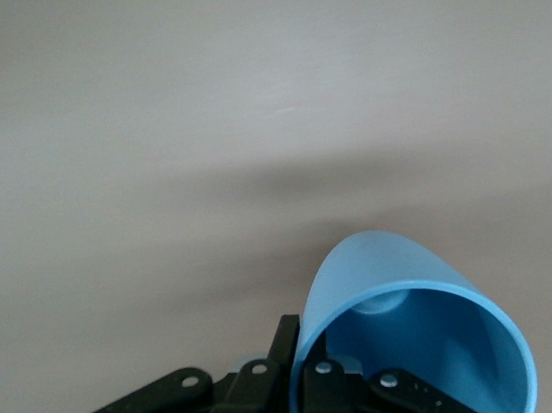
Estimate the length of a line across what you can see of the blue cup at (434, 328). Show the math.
Real span ≈ 7.1 cm
Edges: (301, 328), (519, 329)
Span in the image = √((519 − 301)² + (329 − 328)²) = 218 px
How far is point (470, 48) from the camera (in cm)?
30.0
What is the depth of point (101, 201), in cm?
31.8
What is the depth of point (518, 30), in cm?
29.8
